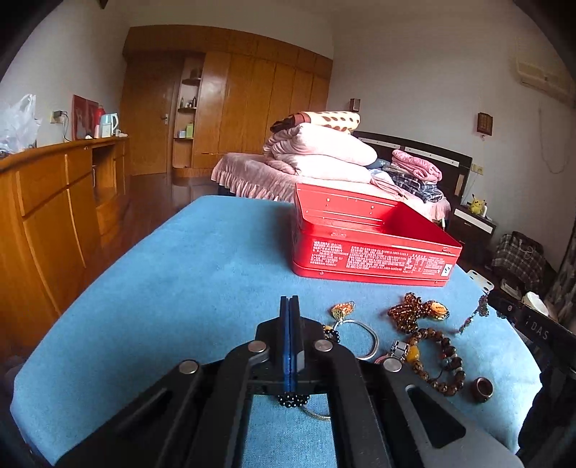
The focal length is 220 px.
the spot at pixel (192, 368) / the open red tin box at (374, 248) distance	23.0 cm
amber pendant in view	True
